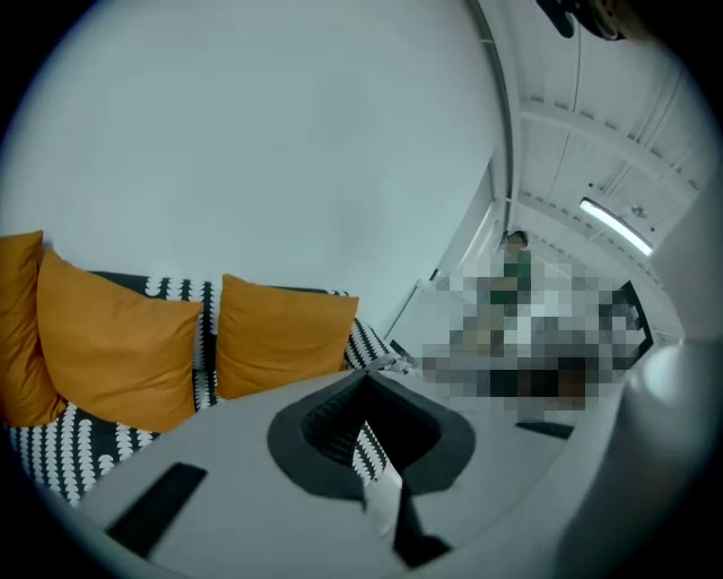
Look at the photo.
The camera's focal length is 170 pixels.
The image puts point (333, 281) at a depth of 0.79 m.
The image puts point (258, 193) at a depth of 0.41 m.
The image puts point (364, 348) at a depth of 0.72 m.
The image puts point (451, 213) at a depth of 1.22 m.
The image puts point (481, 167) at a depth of 1.20 m.
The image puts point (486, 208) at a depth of 2.34 m.
